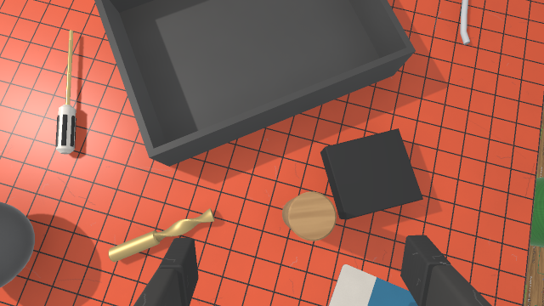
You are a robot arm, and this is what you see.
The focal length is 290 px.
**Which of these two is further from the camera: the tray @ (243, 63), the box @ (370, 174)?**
The tray.

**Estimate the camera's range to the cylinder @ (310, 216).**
Maybe 15.4 cm.

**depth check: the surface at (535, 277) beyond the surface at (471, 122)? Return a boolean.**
true

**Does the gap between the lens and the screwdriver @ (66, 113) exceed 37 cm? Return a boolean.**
false

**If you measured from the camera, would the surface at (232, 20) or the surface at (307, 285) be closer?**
The closer one is the surface at (307, 285).

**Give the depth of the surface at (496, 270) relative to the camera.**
Maybe 23.2 cm.

